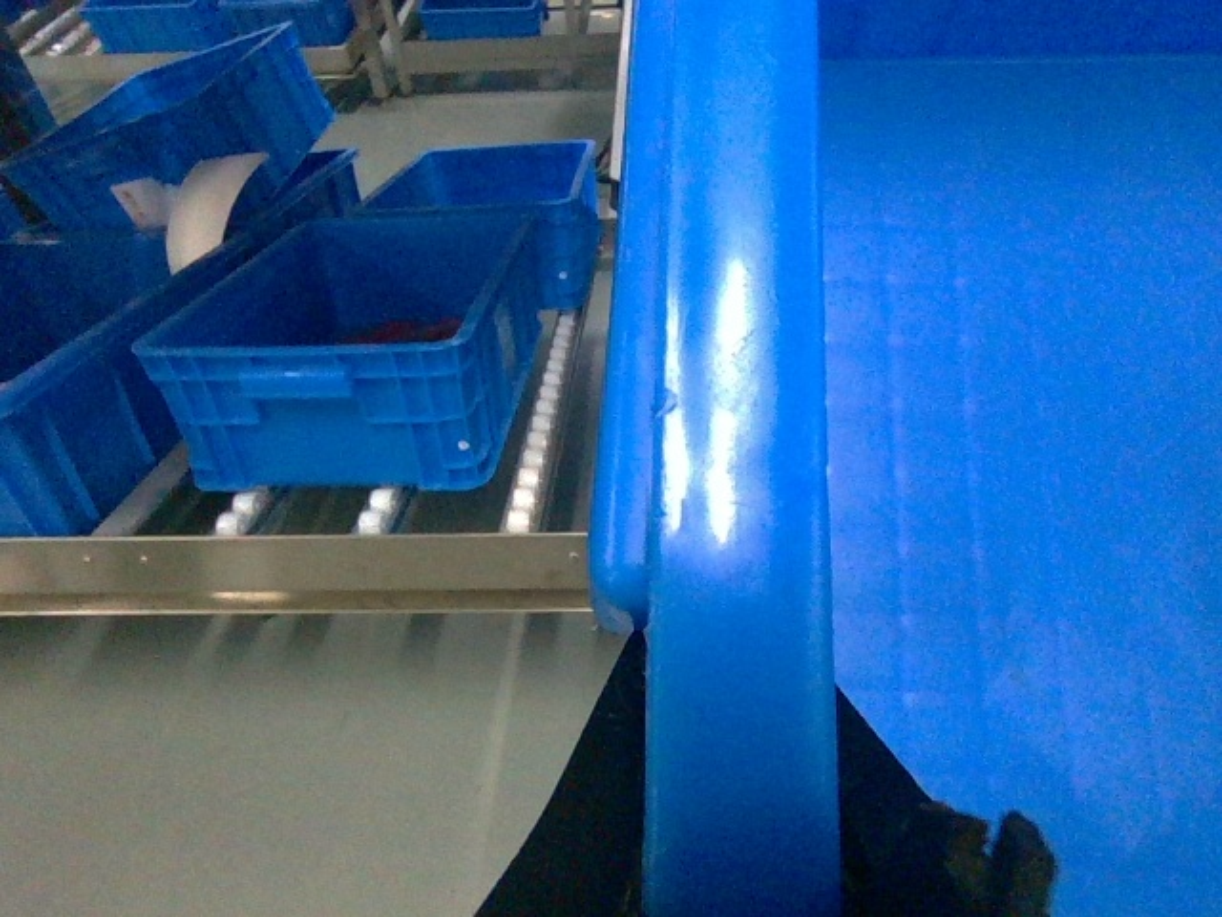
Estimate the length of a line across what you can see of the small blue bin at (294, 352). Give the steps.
True size ≈ 41.9 cm
Endpoints: (136, 352), (533, 352)
Size in the image = 533 − 136 = 397 px
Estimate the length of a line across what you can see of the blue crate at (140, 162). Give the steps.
True size ≈ 40.2 cm
Endpoints: (35, 200), (324, 96)
Size in the image = √((324 − 35)² + (200 − 96)²) = 307 px
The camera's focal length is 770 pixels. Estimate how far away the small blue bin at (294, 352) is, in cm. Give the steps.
Distance from the camera = focal length × true size / size in the image = 770 × 41.9 / 397 = 81.3 cm
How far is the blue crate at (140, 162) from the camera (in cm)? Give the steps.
Distance from the camera = focal length × true size / size in the image = 770 × 40.2 / 307 = 100.8 cm
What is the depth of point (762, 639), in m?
0.066
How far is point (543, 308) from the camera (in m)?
1.063
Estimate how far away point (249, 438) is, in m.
0.776
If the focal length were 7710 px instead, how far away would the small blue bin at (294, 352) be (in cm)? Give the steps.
Distance from the camera = focal length × true size / size in the image = 7710 × 41.9 / 397 = 813.7 cm
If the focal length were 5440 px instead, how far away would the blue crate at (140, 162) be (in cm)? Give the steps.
Distance from the camera = focal length × true size / size in the image = 5440 × 40.2 / 307 = 712.3 cm
